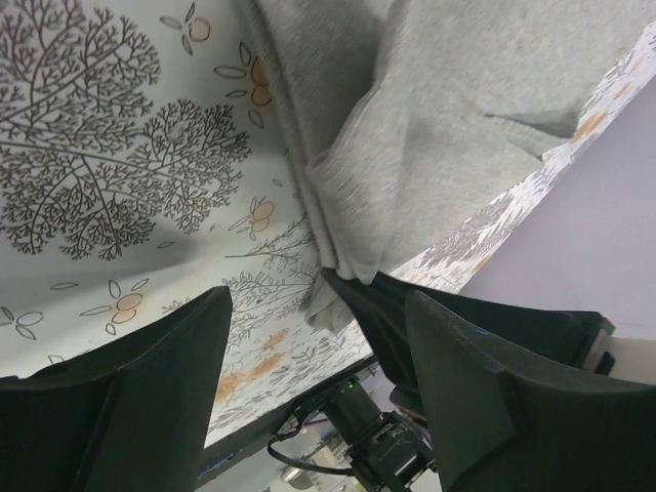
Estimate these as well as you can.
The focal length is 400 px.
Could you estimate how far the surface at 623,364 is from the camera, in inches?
6.1
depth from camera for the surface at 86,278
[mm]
127
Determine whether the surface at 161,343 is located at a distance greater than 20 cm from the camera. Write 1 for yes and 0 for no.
0
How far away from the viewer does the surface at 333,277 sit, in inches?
8.6
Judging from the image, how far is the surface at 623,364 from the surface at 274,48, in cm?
17.2
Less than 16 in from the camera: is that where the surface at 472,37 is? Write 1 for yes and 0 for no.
1
